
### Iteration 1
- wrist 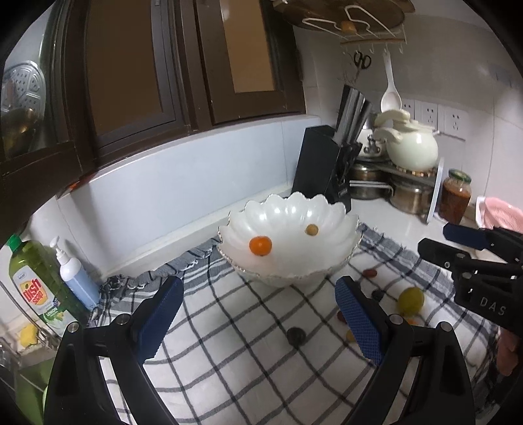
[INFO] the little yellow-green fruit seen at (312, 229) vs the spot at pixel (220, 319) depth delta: 14 cm.
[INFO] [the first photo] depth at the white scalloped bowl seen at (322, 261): 37 cm.

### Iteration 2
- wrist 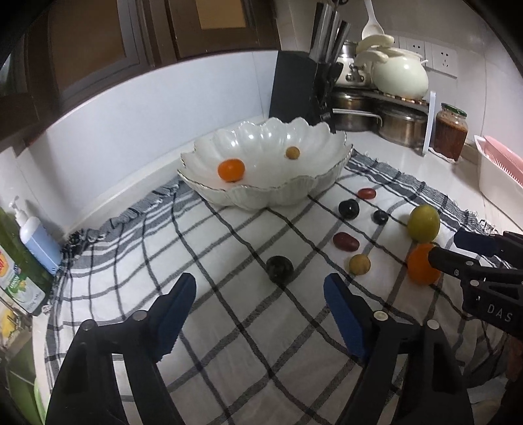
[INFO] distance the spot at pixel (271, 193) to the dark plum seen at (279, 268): 8 cm.
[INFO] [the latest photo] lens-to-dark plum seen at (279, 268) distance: 19 cm.
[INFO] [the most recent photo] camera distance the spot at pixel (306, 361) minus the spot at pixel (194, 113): -24 cm.
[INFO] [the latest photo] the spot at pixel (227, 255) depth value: 24 cm.
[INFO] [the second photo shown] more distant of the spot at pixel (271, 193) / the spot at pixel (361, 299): The spot at pixel (271, 193).
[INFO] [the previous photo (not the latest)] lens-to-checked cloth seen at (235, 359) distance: 24 cm.
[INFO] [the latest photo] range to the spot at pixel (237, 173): 33 cm.
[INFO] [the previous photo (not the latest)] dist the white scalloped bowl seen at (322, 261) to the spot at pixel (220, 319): 22 cm.
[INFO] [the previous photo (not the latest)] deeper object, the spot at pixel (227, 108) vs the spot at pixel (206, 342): The spot at pixel (227, 108).
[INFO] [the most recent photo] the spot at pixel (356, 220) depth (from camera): 25 cm.
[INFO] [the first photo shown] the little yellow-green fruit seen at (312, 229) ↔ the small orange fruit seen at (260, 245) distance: 13 cm.
